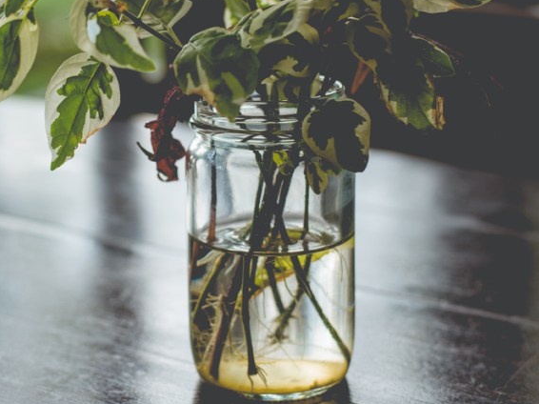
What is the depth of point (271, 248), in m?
0.877
